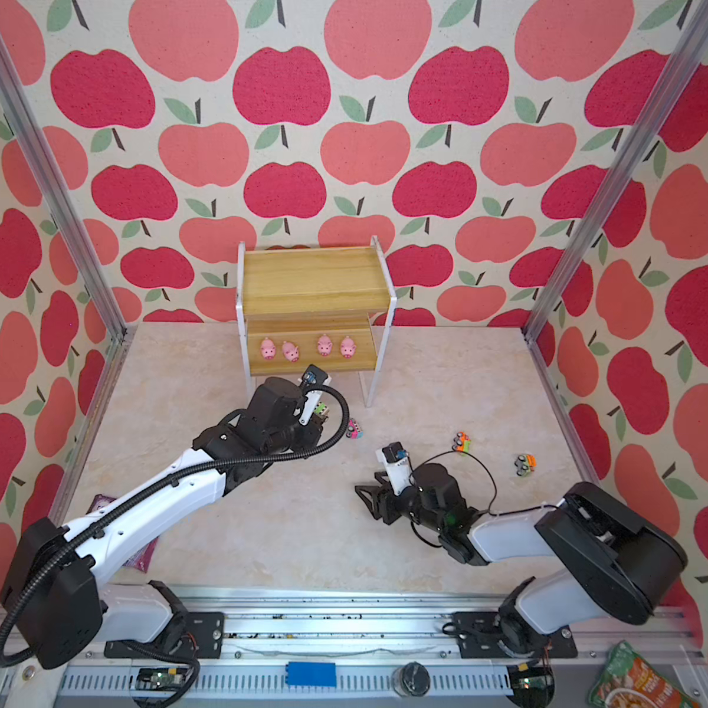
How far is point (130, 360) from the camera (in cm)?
117.8
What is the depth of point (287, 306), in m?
0.814
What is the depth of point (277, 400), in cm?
58.2
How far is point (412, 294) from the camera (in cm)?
119.7
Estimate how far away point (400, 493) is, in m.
0.810
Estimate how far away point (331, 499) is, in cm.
92.1
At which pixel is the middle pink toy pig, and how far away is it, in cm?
(291, 352), 93.6 cm
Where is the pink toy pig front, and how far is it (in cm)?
(347, 346), 95.0 cm
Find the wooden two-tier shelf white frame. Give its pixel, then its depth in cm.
(302, 310), 80.2 cm
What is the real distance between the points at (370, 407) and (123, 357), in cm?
69.1
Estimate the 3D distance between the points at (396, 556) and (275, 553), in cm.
23.6
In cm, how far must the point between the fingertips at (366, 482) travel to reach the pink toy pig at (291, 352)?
31.9
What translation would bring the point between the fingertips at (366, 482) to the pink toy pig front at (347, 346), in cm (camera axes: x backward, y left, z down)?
-4.3, 3.4, -28.9
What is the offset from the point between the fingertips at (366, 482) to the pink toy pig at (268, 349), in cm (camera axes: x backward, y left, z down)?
-3.6, 20.9, -28.2
